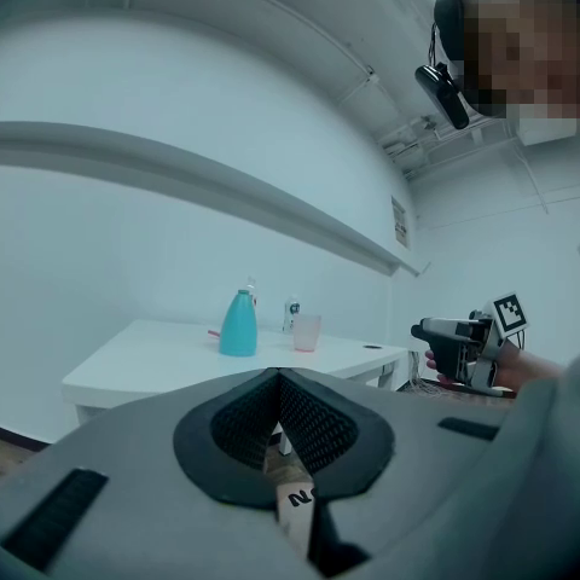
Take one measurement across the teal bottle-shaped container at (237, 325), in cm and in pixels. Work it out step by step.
Physical size ~ 6.6 cm
Edges: (224, 322), (255, 322)
Size in the image = 255 - 224 = 31 px
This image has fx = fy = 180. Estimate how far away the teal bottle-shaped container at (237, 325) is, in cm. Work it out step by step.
Depth = focal length * physical size / size in the image = 180 * 6.6 / 31 = 38.3 cm
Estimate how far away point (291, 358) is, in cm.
38.9
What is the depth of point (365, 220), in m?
1.38
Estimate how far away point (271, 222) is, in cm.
105.7
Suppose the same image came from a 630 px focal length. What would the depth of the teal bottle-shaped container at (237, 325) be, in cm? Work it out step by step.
Depth = focal length * physical size / size in the image = 630 * 6.6 / 31 = 134.1 cm
